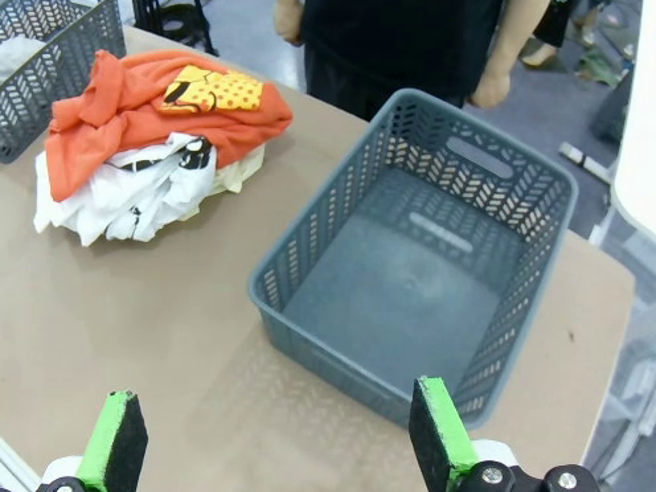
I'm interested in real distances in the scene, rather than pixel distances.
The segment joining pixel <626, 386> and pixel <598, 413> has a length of 43.8 in.
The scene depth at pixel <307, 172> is 23.6 in.
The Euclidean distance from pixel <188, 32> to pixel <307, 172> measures 71.8 in.
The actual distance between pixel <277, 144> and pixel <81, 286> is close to 12.0 in.
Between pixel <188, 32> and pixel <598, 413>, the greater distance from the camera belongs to pixel <188, 32>.
